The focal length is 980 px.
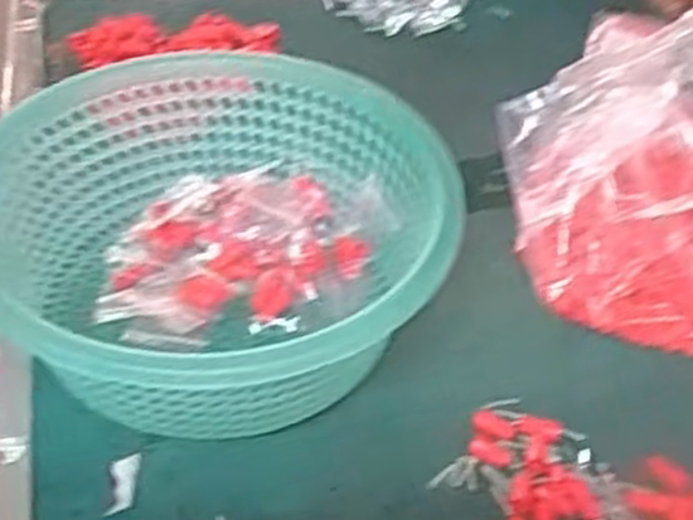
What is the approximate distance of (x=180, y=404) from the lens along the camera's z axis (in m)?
0.54

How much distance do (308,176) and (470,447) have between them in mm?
228

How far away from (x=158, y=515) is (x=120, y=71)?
0.29 metres

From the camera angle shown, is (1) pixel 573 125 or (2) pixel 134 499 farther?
(1) pixel 573 125

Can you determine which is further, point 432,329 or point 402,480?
point 432,329

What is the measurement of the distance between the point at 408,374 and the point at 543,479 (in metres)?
0.10

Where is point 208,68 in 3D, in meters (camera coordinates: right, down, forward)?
(-0.091, -0.125, 0.654)

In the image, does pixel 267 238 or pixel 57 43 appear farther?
pixel 57 43

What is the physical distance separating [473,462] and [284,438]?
106mm

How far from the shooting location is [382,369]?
1.862ft

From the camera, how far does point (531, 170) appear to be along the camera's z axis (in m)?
0.66

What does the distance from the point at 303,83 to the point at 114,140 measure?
0.426 feet

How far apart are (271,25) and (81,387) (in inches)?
17.29

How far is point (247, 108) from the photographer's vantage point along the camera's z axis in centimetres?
66.6

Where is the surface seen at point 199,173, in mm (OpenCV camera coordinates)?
(-101, -59, 681)

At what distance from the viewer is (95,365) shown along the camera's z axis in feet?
1.74

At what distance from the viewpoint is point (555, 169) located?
25.78 inches

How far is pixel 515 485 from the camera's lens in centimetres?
52.1

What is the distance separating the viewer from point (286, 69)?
652mm

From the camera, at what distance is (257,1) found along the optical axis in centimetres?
93.7

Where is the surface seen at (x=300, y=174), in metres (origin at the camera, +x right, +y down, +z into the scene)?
(-0.031, -0.058, 0.674)

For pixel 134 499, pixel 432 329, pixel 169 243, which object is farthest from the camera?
pixel 169 243

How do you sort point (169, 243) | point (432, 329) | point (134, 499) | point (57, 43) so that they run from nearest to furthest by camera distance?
point (134, 499) < point (432, 329) < point (169, 243) < point (57, 43)
